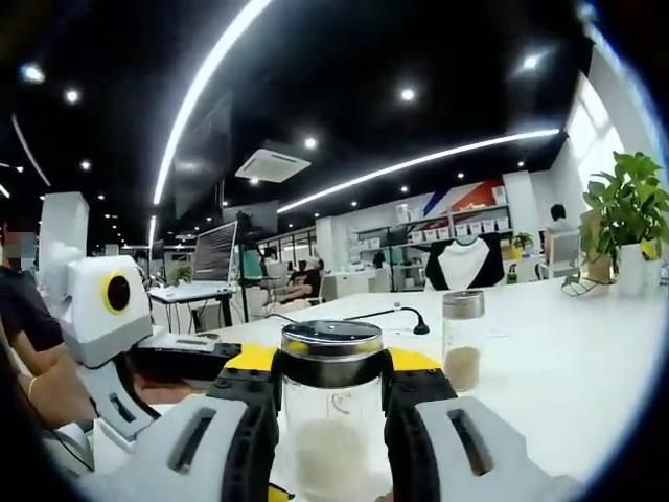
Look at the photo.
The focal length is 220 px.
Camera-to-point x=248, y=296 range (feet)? About 7.1 ft
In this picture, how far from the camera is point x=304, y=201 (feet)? About 16.7 ft
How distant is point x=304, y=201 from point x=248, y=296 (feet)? About 11.1 ft
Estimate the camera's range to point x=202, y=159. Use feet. About 2.4 ft
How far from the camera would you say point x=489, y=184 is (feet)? About 12.6 ft
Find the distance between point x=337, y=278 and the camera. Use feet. About 11.8 ft
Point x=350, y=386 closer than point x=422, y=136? Yep
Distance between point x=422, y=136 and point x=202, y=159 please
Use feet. About 11.5 ft
